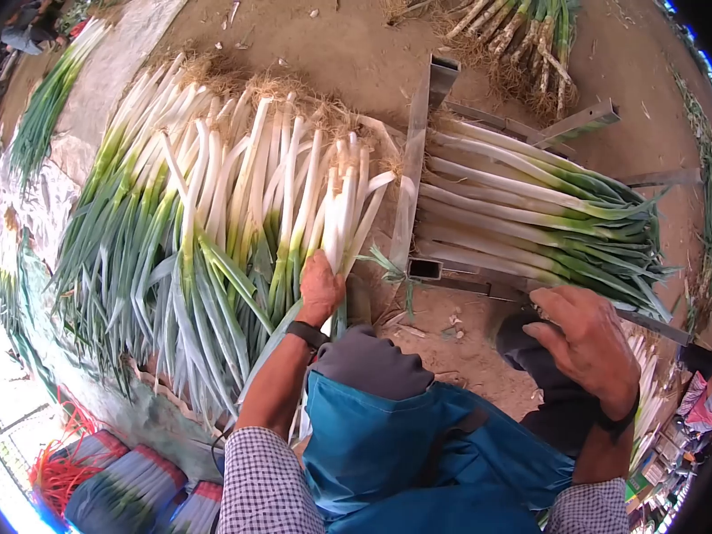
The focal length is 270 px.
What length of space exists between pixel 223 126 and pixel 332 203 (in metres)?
0.326

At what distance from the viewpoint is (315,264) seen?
51.4cm

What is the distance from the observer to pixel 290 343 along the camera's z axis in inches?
15.99

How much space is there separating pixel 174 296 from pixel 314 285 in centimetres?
31.0

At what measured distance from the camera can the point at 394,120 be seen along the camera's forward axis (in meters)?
0.621

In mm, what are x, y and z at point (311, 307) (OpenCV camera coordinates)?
(-77, 70, 468)

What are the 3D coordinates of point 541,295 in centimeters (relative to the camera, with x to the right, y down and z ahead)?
(19.0, 2.9, 23.2)

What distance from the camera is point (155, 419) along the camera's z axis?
2.309ft

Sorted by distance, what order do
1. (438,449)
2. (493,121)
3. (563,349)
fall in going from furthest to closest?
(493,121), (438,449), (563,349)

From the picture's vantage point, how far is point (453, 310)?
670mm

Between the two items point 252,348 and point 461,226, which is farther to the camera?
point 252,348

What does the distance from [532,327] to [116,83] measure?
1.369 metres

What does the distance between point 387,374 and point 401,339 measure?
0.461 metres

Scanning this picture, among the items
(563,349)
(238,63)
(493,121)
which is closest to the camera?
(563,349)

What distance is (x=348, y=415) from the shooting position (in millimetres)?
207

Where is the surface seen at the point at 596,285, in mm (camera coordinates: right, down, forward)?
(487, 38, 391)

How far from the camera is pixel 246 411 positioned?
0.318 m

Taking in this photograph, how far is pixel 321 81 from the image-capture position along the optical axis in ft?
1.954

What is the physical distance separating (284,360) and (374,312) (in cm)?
32.7

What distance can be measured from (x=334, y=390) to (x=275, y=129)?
58.7 cm

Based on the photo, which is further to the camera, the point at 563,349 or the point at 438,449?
the point at 438,449

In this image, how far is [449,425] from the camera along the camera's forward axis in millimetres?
352

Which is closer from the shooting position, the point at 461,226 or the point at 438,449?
the point at 438,449
